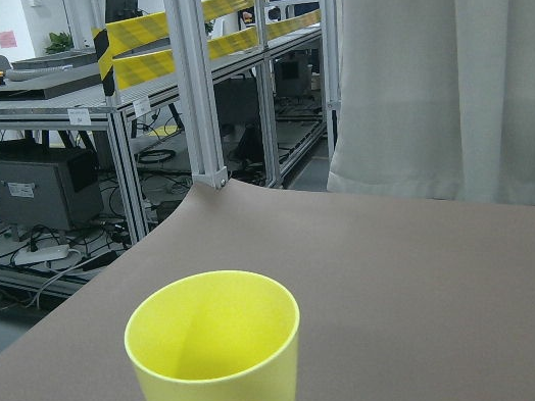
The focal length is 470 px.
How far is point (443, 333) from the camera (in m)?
0.318
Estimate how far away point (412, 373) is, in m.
0.288
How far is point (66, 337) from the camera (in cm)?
36.0
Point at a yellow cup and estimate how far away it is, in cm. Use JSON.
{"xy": [210, 341], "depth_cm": 25.5}
